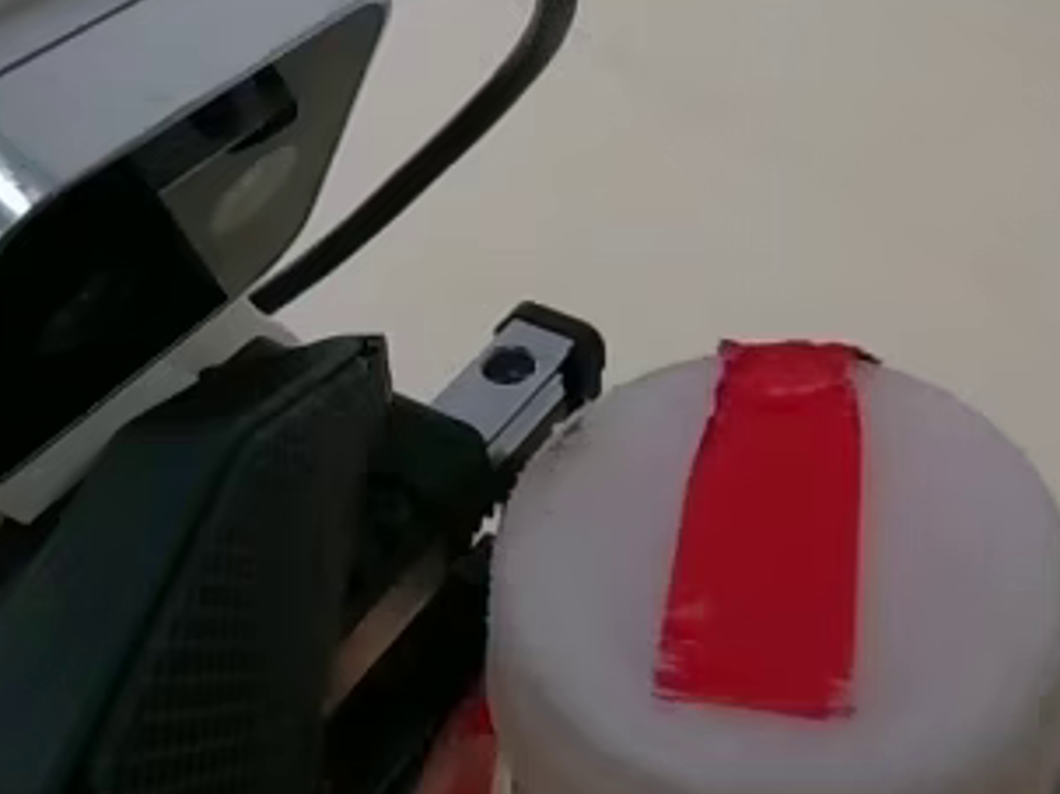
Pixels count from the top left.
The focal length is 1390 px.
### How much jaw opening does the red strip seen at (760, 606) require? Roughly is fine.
1 centimetre

